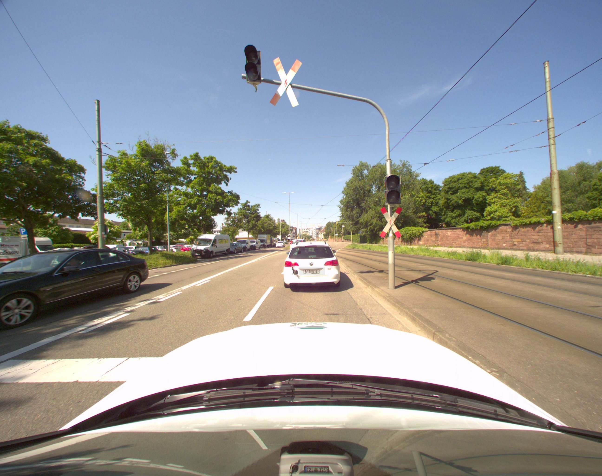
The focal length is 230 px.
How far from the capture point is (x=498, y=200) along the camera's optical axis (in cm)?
6247

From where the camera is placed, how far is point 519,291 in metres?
5.46

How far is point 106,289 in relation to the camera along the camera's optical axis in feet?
20.1

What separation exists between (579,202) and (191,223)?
79207mm

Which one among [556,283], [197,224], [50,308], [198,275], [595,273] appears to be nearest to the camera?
[50,308]

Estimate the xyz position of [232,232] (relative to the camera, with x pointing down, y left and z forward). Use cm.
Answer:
(-72, 1242, 3836)

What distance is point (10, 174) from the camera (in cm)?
1405

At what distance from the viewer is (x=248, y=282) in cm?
830

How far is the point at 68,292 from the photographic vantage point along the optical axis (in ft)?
17.0

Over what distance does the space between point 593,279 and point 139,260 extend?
14.0 m

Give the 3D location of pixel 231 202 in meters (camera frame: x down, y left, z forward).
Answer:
(-3.86, 8.41, 25.71)

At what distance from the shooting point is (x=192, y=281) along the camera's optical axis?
29.6ft

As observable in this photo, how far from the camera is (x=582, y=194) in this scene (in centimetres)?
5365

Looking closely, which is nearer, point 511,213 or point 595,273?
point 595,273

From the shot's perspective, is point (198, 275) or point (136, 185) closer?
point (198, 275)

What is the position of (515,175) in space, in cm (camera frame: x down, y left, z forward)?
(-1589, -5560, 5953)

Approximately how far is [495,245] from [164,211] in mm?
32593

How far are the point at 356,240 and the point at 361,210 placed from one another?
1782 cm

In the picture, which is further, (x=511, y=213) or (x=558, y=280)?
(x=511, y=213)

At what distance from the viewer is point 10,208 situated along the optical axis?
1557 centimetres

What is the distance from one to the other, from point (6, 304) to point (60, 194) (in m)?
17.8

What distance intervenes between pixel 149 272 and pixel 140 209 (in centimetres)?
1240

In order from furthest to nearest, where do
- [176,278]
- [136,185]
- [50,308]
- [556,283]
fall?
1. [136,185]
2. [176,278]
3. [556,283]
4. [50,308]
